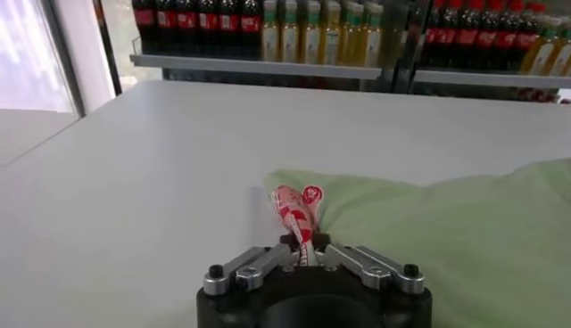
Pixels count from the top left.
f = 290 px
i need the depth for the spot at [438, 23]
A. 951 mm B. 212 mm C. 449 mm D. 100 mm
A.

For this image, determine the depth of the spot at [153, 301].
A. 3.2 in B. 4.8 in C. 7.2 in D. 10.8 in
C.

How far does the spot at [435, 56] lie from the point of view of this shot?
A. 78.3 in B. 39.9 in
B.

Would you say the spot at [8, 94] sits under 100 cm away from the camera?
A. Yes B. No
B.

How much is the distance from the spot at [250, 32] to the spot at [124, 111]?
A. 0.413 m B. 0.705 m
B.

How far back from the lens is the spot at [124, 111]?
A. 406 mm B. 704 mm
A.

